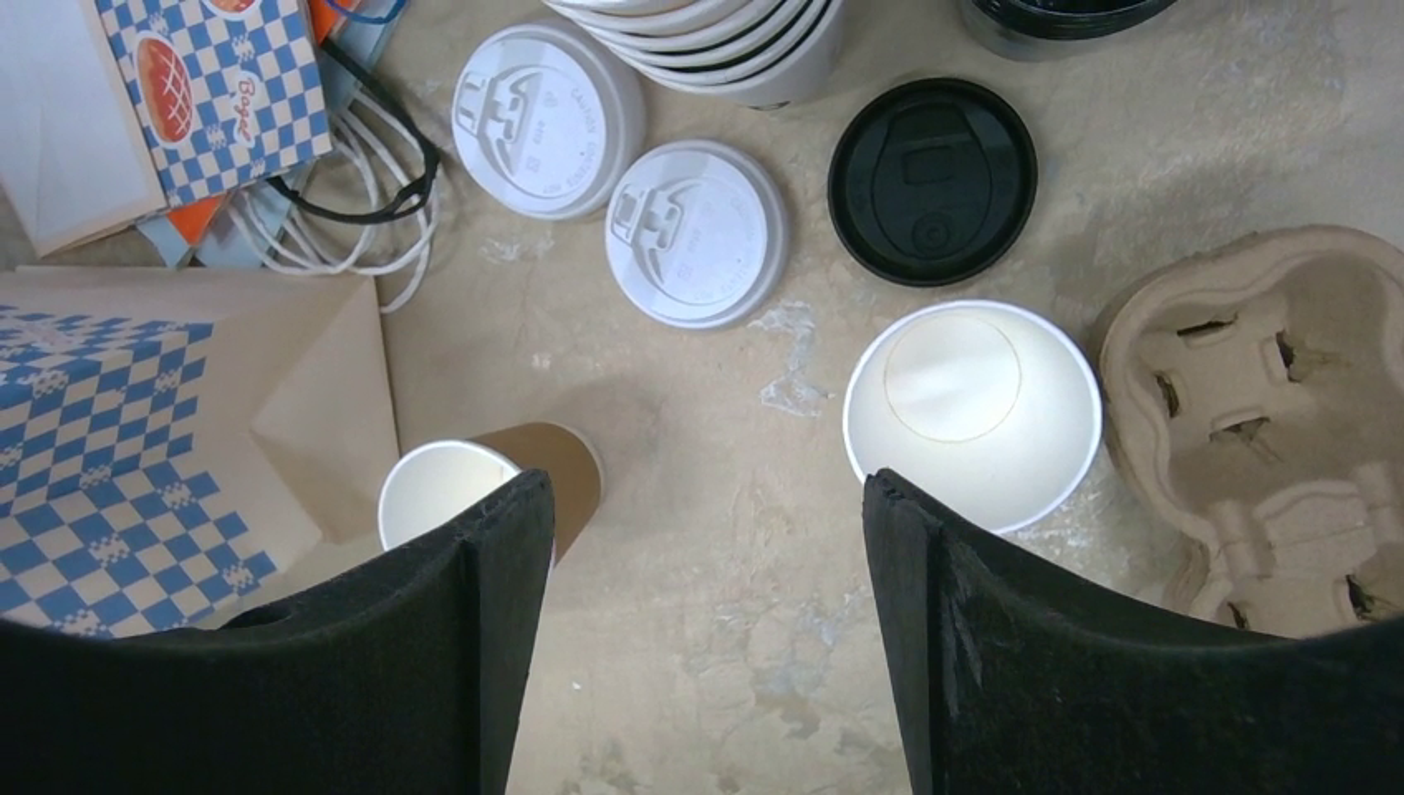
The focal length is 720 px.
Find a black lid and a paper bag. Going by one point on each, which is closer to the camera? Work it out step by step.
Black lid: at (932, 178), depth: about 30.4 cm
Paper bag: at (197, 421), depth: about 33.7 cm
Compare the depths: 30.4 < 33.7
Closer: black lid
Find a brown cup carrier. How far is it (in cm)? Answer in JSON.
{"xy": [1255, 335], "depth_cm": 28.7}
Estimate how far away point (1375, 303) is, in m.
0.246
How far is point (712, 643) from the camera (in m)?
0.409
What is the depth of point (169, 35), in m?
0.372
